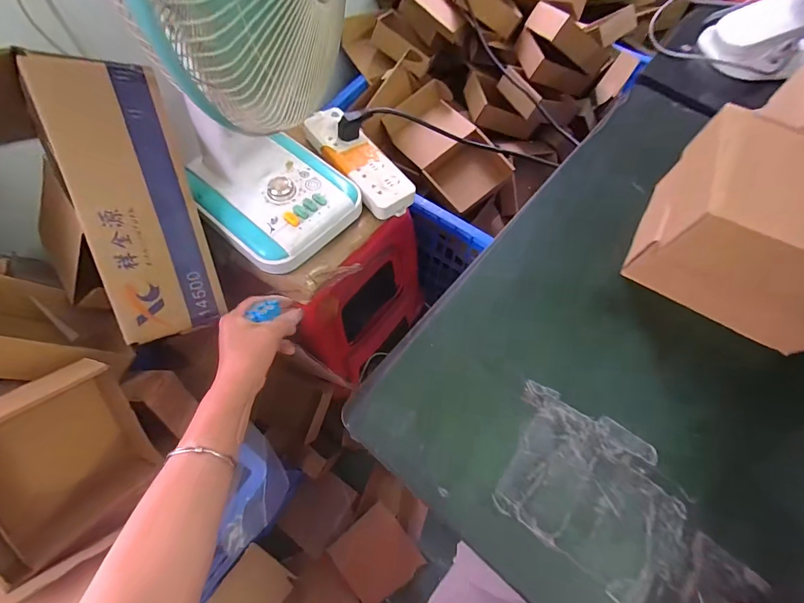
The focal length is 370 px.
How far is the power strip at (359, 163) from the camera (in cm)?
61.2
